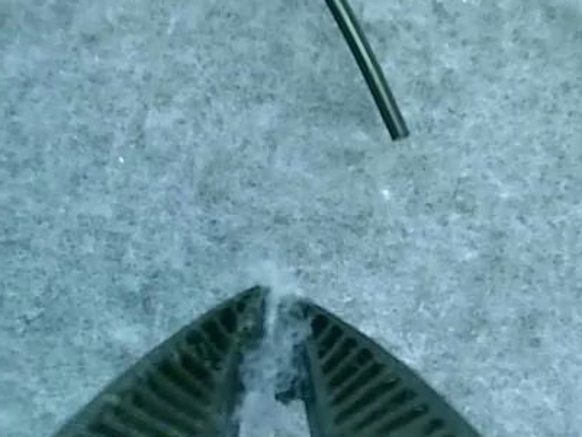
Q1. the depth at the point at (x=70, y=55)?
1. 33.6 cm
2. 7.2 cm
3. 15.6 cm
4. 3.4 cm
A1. 3. 15.6 cm

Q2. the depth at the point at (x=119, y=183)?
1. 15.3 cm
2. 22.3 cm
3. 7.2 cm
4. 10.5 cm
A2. 1. 15.3 cm

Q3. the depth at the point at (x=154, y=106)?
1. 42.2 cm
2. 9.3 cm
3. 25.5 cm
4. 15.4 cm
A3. 4. 15.4 cm

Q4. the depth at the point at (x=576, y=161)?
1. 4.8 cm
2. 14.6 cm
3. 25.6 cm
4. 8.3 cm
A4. 2. 14.6 cm

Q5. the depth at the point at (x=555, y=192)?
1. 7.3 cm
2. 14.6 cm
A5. 2. 14.6 cm

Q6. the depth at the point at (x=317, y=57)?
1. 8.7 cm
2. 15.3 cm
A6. 2. 15.3 cm

